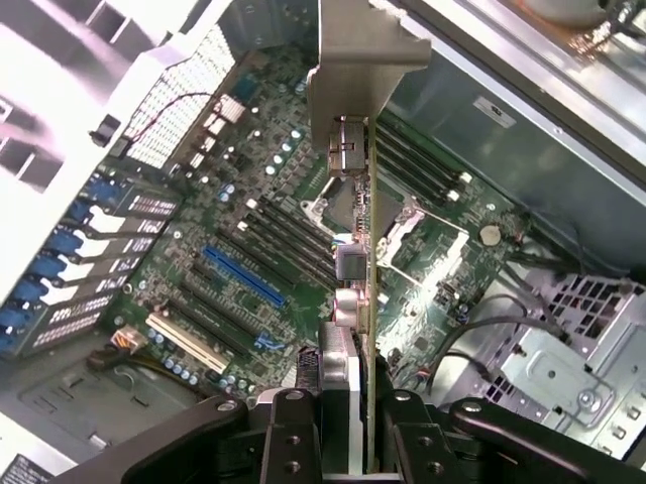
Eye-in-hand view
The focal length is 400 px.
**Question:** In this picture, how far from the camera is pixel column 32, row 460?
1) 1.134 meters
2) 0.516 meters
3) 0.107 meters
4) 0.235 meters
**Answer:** 4) 0.235 meters

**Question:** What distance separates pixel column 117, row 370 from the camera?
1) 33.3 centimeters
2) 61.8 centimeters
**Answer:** 1) 33.3 centimeters

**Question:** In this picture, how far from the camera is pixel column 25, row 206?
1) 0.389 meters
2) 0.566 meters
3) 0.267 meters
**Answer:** 1) 0.389 meters

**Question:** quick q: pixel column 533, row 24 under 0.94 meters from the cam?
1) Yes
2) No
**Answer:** 1) Yes

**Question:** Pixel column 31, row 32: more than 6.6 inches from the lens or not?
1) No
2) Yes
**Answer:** 2) Yes

